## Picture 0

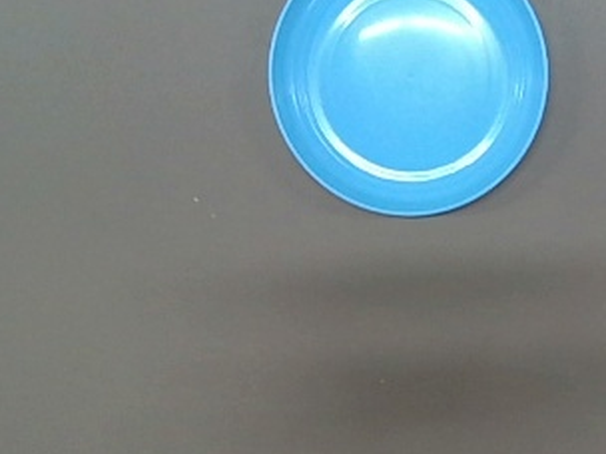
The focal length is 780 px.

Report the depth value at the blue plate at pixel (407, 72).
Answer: Its depth is about 556 mm.
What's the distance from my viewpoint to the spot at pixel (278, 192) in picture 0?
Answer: About 599 mm from the camera.
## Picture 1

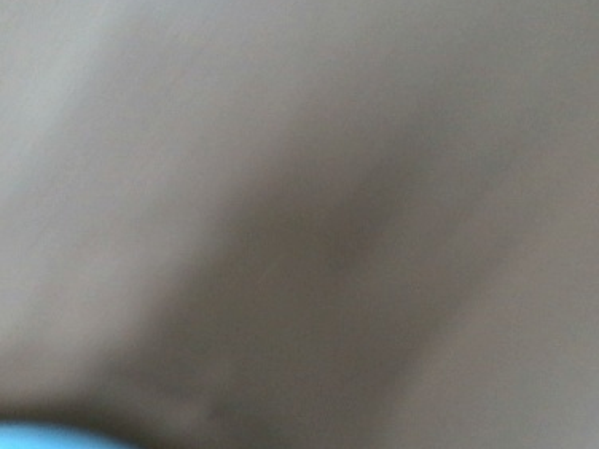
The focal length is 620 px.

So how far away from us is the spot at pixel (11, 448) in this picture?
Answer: Close to 200 mm.
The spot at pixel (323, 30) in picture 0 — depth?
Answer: It's about 560 mm away.
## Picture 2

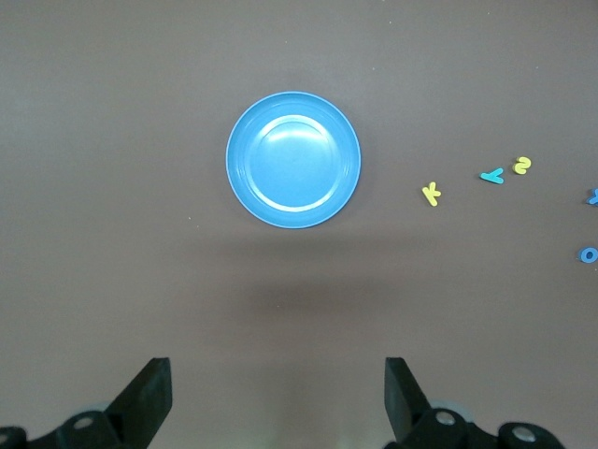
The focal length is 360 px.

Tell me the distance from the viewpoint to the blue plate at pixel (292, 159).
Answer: The camera is 546 mm from the blue plate at pixel (292, 159).
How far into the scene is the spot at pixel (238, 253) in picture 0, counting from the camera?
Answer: Estimated at 615 mm.
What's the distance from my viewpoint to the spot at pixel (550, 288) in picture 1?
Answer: About 240 mm.
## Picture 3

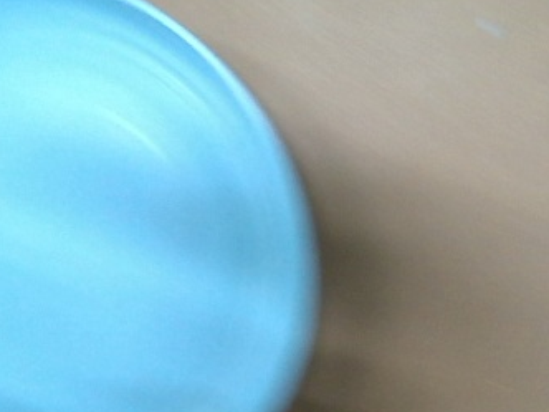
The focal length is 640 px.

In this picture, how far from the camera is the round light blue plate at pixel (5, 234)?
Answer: Its depth is about 237 mm.
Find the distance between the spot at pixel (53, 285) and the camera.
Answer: About 238 mm from the camera.
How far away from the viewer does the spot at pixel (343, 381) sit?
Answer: Maybe 241 mm.
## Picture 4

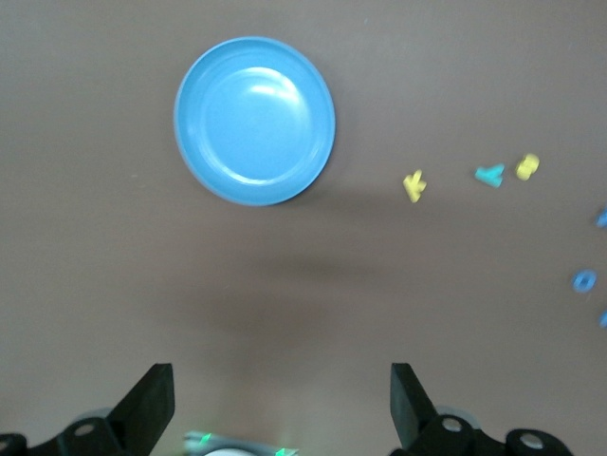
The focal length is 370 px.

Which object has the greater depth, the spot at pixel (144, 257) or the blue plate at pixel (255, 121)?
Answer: The spot at pixel (144, 257) is more distant.
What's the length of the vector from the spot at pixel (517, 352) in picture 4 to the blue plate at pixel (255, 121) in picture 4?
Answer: Approximately 491 mm.
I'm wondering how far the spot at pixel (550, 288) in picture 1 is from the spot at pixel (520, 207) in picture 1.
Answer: approx 35 mm
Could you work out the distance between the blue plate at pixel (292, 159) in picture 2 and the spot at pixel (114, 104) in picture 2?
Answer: approx 286 mm
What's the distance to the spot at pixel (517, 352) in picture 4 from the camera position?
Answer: Estimated at 529 mm.
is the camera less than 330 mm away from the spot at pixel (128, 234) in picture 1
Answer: Yes.
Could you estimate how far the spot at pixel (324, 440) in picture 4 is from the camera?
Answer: Roughly 607 mm from the viewpoint.
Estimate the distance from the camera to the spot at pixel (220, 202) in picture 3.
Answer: I'd say 227 mm.
